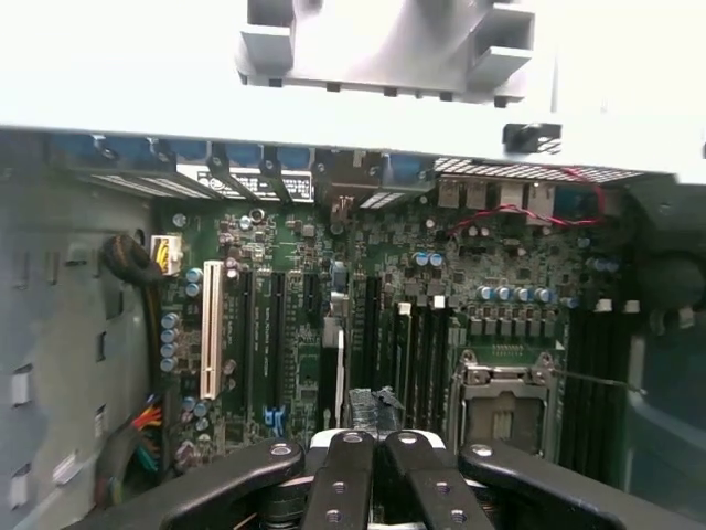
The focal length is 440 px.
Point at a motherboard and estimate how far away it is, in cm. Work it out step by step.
Pixel: (292, 309)
Opposite edges: (161, 334), (567, 318)
Size in pixels = sqrt((567 - 161)**2 + (334 - 318)**2) = 406 px
Actual size ~ 27.0 cm
Depth = focal length * actual size / size in pixels = 440 * 27.0 / 406 = 29.3 cm
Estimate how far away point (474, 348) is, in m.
0.295
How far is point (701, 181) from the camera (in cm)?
16.0
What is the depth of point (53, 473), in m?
0.181
